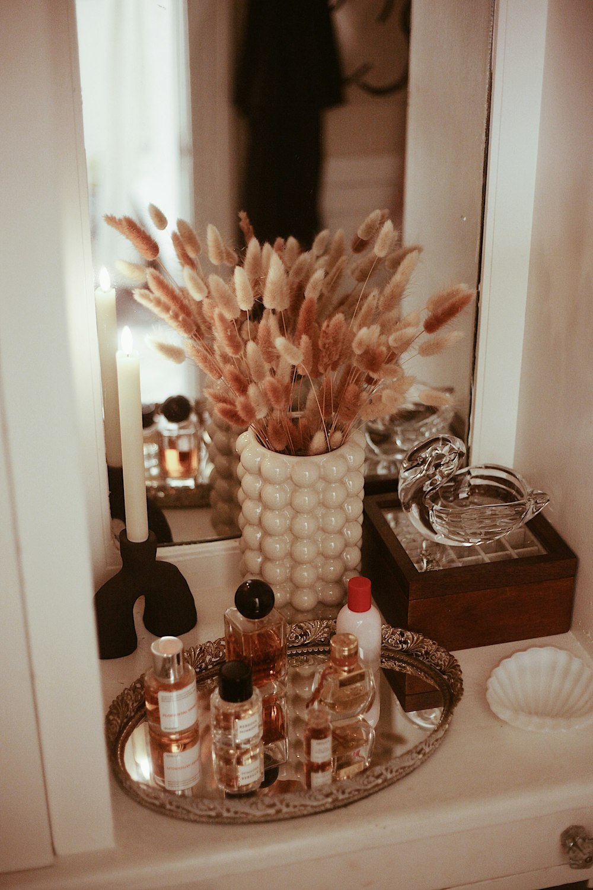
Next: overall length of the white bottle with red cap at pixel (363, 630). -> 0.14 meters.
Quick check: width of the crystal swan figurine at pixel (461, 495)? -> 0.11 meters.
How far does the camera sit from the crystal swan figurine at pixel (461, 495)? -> 1.44 meters.
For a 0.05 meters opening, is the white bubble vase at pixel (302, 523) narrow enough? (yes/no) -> No.
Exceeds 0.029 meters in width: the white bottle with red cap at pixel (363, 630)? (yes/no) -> Yes.
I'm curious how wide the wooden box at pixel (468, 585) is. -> 0.22 meters.
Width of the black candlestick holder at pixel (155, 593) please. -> 0.10 meters.
